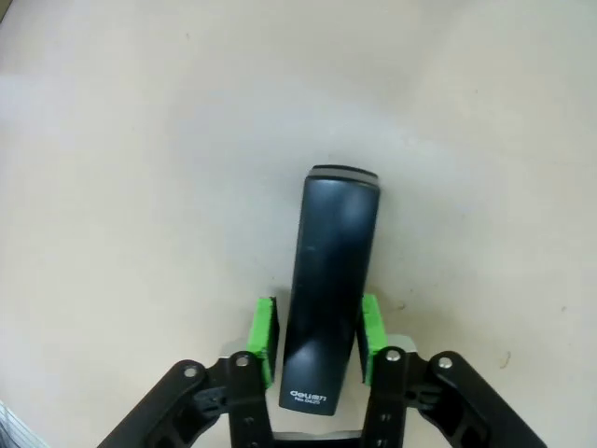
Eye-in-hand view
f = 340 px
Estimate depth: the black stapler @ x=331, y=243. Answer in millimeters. 117 mm
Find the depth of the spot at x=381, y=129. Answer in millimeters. 162 mm
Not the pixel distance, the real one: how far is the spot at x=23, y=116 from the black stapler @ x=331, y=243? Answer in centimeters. 26.4 cm
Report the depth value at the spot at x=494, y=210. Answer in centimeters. 15.6 cm
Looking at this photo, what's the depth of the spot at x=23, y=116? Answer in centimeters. 19.4 cm
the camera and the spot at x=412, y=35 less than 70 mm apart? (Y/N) N
